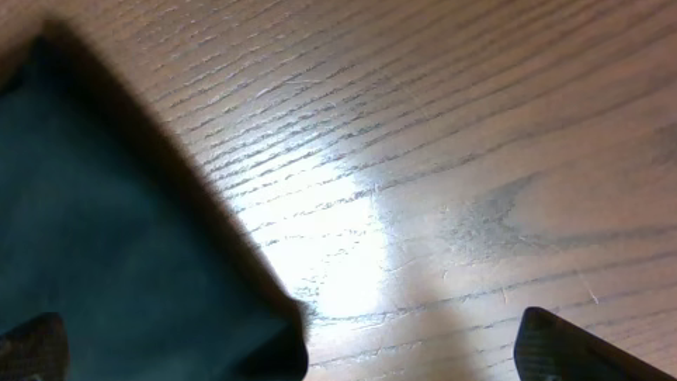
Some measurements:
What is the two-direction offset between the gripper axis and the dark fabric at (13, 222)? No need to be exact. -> Left: 13 centimeters, down: 3 centimeters.
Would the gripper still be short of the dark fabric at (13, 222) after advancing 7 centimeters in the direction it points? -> Yes.
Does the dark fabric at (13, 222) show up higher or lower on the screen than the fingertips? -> Higher.
